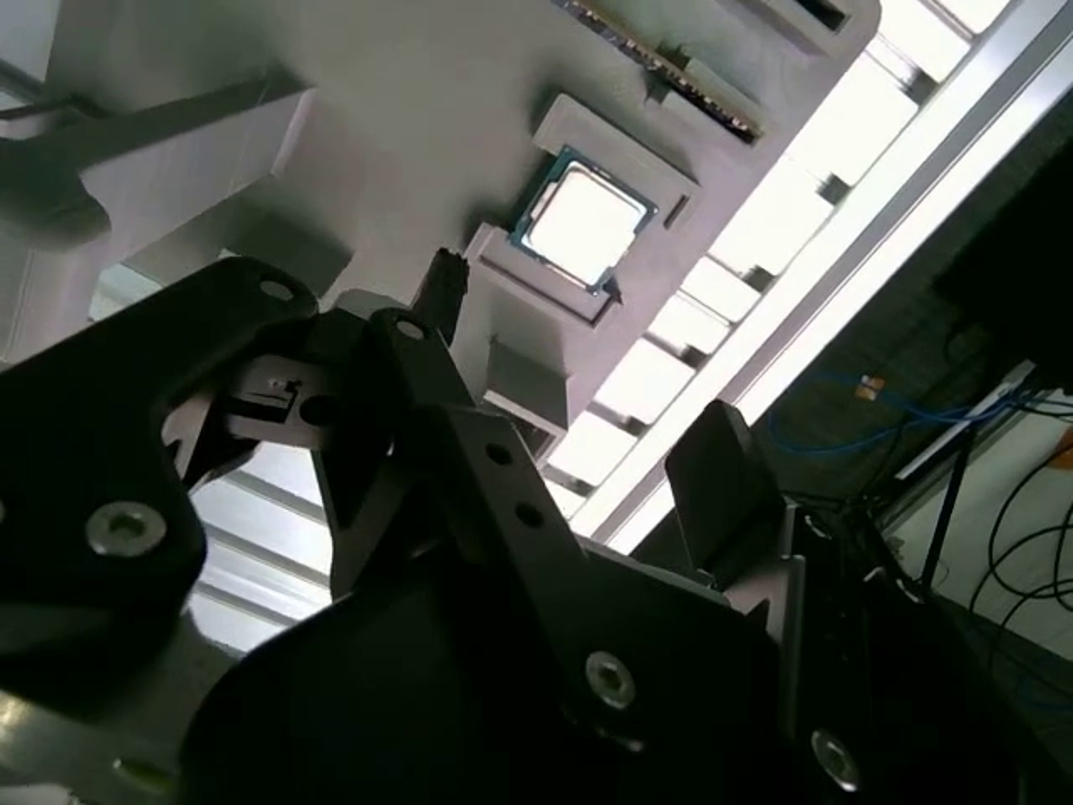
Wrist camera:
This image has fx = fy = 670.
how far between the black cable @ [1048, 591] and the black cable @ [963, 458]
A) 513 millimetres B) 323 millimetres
A)
